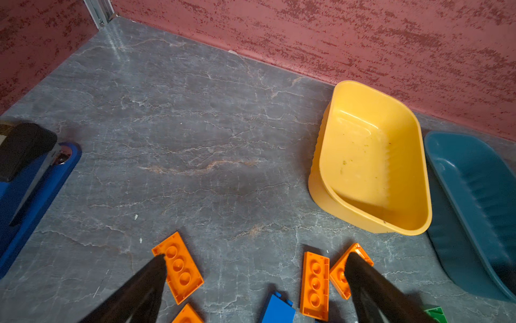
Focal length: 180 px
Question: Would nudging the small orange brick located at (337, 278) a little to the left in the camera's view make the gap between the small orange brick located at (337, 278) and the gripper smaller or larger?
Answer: smaller

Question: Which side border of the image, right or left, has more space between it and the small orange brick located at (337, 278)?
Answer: left

